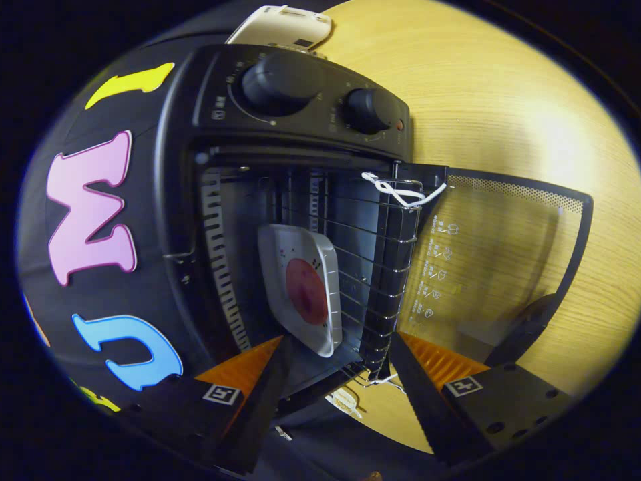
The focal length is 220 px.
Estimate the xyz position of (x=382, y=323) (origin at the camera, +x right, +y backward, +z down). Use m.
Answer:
(0.048, -0.152, 0.075)

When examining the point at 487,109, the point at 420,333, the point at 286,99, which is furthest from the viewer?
the point at 420,333

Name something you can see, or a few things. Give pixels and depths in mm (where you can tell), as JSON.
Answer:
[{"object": "table", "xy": [507, 100]}, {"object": "white appliance", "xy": [281, 27]}, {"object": "wire rack", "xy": [373, 267]}, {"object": "black toaster oven", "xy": [300, 127], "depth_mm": 96}, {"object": "tray", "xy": [303, 287]}, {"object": "white cord", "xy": [403, 192]}]

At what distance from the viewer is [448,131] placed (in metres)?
0.143

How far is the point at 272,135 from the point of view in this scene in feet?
0.292

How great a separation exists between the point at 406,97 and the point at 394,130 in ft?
0.279

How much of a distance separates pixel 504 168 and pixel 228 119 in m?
0.193

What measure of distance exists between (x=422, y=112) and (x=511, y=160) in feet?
0.328

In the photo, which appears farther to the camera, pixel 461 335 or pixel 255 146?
pixel 461 335

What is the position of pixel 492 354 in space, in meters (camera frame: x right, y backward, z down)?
(0.154, -0.119, 0.121)

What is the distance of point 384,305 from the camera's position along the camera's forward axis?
0.491 ft

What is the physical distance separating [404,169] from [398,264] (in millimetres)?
85

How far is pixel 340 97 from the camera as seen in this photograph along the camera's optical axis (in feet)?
0.337

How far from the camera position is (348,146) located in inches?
4.69

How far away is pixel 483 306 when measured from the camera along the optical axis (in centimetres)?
13.7

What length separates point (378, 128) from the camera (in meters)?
0.118

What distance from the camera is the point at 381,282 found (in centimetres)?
15.2
